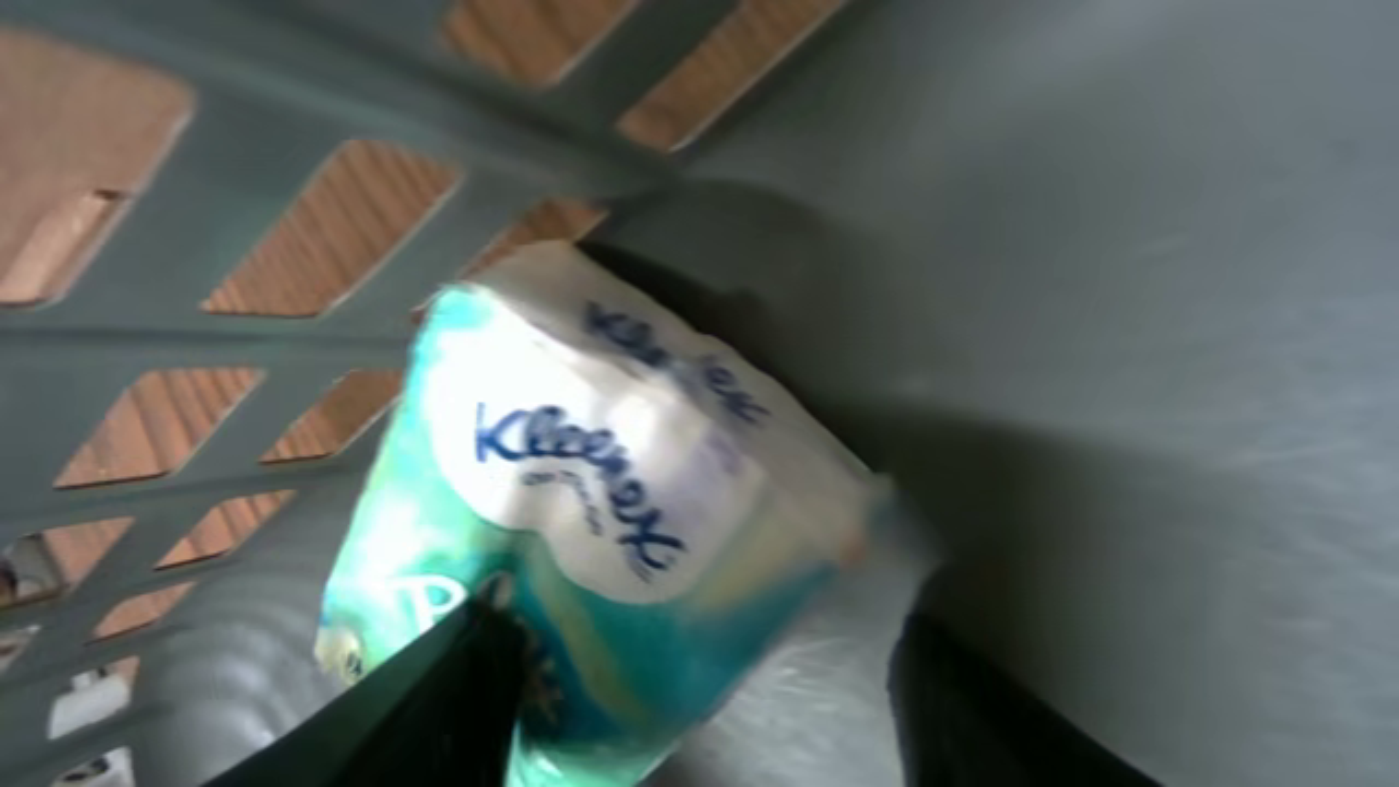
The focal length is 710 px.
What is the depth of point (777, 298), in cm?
9.6
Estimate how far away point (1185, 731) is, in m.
0.09
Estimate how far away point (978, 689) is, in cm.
7.2
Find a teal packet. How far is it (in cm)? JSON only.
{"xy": [615, 488], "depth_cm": 7.6}
